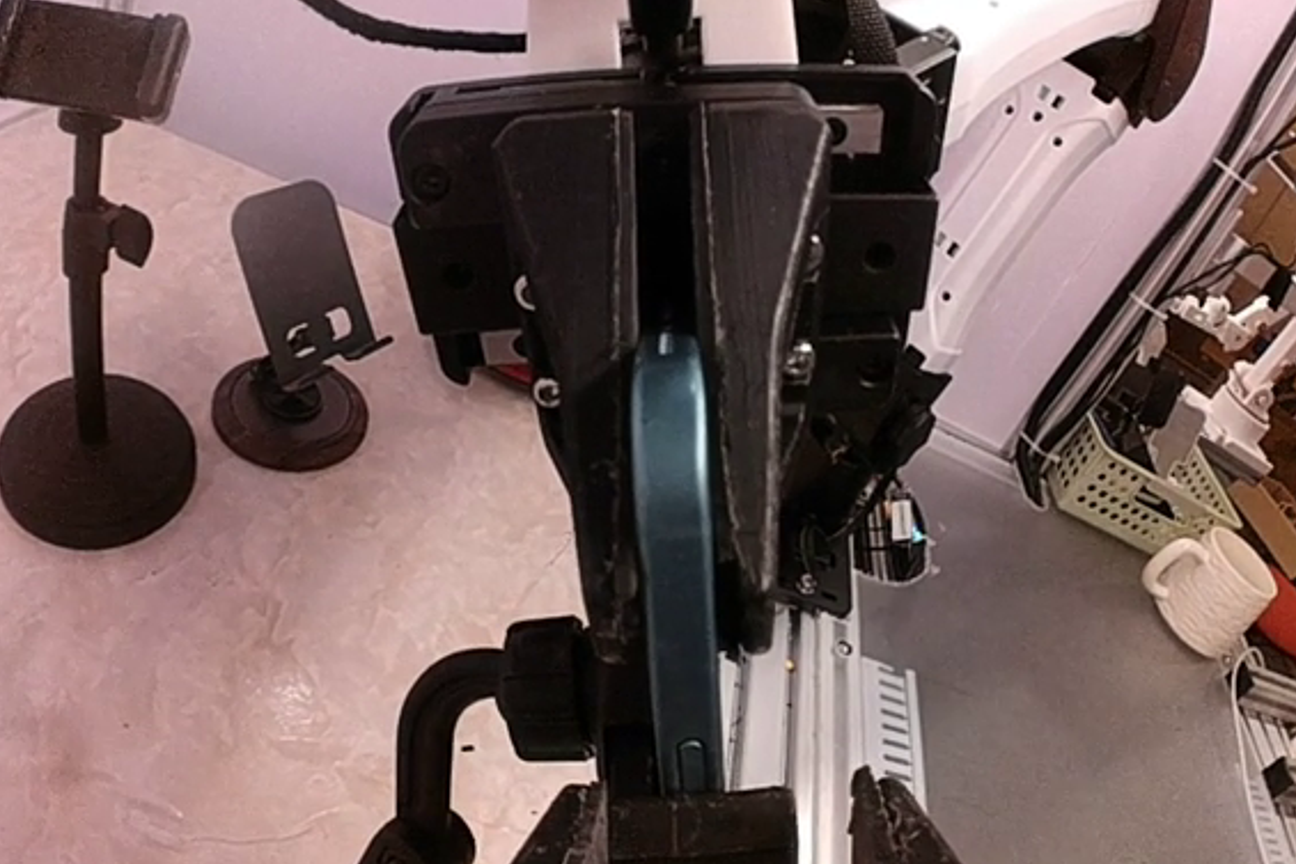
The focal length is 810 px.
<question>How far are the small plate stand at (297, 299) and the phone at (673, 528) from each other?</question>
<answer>Just about 36.1 cm.</answer>
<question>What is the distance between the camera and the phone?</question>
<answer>8.2 cm.</answer>
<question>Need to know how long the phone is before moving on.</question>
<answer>5.4 cm, roughly.</answer>
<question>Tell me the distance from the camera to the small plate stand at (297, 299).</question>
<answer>Roughly 36.8 cm from the viewpoint.</answer>
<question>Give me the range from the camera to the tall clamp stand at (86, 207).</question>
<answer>Maybe 24.6 cm.</answer>
